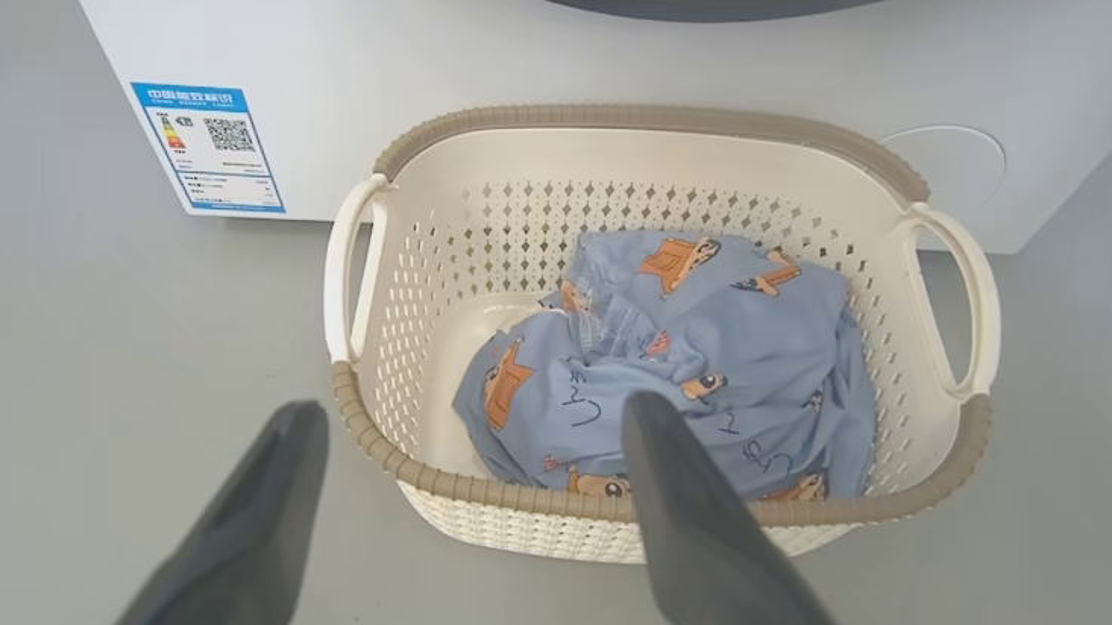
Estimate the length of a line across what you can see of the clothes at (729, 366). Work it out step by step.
Physical size ≈ 20.2 cm
Edge pixels: (476, 353), (870, 374)
Size in the image = √((870 - 476)² + (374 - 353)²) = 395 px
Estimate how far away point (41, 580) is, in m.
0.390
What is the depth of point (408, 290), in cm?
41.0
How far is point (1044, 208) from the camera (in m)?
0.449
